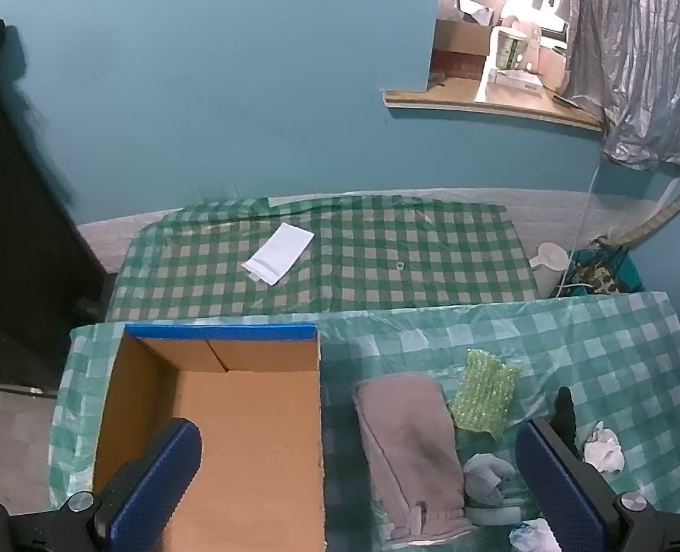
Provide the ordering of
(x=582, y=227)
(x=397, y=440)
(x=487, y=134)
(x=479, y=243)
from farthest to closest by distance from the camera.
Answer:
(x=582, y=227) > (x=479, y=243) > (x=487, y=134) > (x=397, y=440)

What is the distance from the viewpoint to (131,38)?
624 millimetres

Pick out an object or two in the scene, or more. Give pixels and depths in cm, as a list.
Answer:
- open cardboard box [234, 438]: 39.6 cm

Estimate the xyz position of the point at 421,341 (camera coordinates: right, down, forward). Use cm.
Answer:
(10.4, 8.3, 47.1)

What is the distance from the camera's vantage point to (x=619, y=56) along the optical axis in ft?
1.896

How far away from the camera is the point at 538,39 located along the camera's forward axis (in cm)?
87.2

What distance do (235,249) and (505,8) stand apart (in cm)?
110.4

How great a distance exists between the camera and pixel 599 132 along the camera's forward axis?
0.858m

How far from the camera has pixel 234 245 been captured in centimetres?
103.5

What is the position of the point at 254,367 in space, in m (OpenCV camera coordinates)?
(-0.103, 0.109, 0.438)

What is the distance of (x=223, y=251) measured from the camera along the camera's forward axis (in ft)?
3.363

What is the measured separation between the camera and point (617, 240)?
1.185m

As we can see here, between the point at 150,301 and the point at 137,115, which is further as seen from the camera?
the point at 150,301

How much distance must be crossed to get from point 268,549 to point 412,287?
0.715 meters

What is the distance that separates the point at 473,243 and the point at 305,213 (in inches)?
18.74

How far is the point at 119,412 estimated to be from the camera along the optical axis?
33.5cm

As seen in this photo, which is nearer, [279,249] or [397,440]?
[397,440]

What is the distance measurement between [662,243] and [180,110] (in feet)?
5.331
